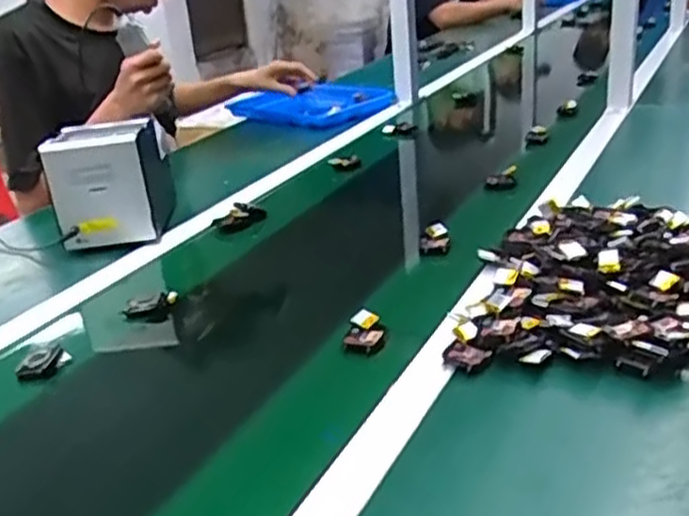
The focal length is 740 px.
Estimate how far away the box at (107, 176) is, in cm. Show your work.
Edges: (49, 193), (172, 173)
Actual size ≈ 17.0 cm
Size in the image = √((172 - 49)² + (193 - 173)²) = 125 px
Distance = focal length · actual size / size in the image = 740 · 17.0 / 125 = 100.6 cm
